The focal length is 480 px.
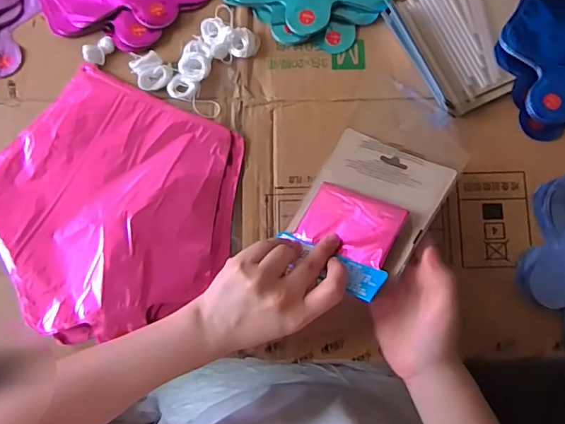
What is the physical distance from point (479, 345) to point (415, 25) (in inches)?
12.59

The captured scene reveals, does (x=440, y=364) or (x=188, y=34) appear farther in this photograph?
(x=188, y=34)

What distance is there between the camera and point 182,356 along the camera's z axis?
0.385 m

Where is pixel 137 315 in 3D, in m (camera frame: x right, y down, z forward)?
(-0.129, 0.092, 0.432)

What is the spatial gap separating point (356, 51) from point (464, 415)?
35.1 centimetres

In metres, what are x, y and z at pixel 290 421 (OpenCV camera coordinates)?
(0.008, 0.202, 0.457)

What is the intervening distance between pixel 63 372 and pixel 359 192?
0.279 meters

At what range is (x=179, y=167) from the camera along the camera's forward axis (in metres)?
0.462

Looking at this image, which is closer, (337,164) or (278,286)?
(278,286)

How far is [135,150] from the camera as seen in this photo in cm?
46.9

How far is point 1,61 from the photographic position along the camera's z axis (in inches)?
20.04

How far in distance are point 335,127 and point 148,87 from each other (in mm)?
189

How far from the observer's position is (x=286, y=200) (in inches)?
18.12

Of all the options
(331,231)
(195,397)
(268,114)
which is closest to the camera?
(331,231)

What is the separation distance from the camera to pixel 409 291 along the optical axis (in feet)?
1.309

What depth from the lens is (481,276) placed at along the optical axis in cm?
43.6

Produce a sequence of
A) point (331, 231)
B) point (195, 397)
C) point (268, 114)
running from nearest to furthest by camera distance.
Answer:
point (331, 231) < point (268, 114) < point (195, 397)

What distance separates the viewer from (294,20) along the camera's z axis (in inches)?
18.87

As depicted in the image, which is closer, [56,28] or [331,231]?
[331,231]

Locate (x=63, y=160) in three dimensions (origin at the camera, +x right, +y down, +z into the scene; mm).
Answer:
(-212, -50, 475)

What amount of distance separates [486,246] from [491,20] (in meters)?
0.229

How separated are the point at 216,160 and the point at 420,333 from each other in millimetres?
242

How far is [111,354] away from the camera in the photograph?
378mm
